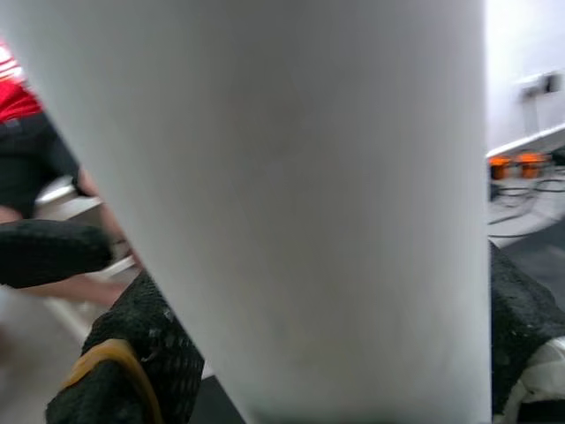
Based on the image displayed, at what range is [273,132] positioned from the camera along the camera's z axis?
0.136ft

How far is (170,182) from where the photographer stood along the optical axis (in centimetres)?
4.5

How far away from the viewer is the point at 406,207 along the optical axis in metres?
0.05

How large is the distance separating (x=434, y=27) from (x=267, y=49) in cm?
1.9

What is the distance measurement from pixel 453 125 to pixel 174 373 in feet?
0.20

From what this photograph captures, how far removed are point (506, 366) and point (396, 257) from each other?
32 millimetres

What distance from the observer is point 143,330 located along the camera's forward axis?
0.06 meters

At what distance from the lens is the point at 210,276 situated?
0.171ft

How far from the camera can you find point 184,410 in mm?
65

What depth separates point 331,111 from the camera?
42mm

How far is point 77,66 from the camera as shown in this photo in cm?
7.6

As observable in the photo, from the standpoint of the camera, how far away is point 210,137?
1.68 inches

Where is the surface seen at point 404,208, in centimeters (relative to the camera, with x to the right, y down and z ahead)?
(1.6, 0.0, 4.7)

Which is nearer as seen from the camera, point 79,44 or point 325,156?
point 325,156

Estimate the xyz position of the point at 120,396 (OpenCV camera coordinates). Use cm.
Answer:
(-2.7, 3.1, 5.7)

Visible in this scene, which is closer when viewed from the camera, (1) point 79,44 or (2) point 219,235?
(2) point 219,235

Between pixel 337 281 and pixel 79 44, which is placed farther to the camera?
pixel 79 44

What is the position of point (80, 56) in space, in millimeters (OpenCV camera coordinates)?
(-42, -31, 73)

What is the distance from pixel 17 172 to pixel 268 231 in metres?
1.05

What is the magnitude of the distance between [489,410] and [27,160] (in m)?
1.07

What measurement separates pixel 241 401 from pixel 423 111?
0.189ft
